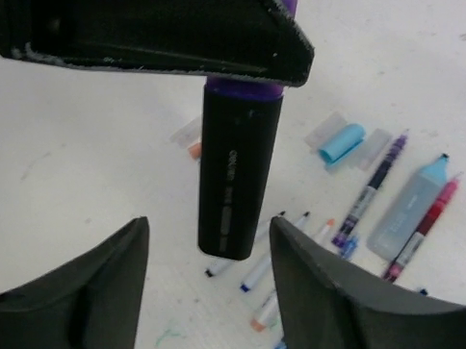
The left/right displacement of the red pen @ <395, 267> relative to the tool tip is 0.15 meters to the right.
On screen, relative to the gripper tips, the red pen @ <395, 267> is lower.
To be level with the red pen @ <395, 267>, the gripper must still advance 0.05 meters.
